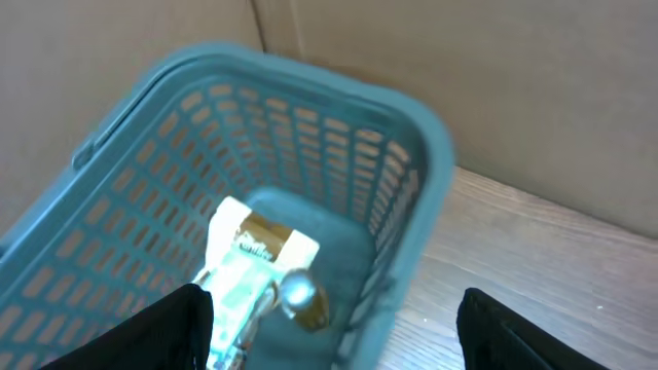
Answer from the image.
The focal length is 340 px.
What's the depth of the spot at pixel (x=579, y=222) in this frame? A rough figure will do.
52 cm
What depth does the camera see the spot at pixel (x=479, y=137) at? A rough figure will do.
52 cm
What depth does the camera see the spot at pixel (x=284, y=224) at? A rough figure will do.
52 cm
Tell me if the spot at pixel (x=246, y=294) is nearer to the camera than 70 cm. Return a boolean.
True
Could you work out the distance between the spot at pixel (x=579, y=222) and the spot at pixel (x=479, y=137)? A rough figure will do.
21 cm
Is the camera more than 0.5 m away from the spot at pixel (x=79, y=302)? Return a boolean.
False
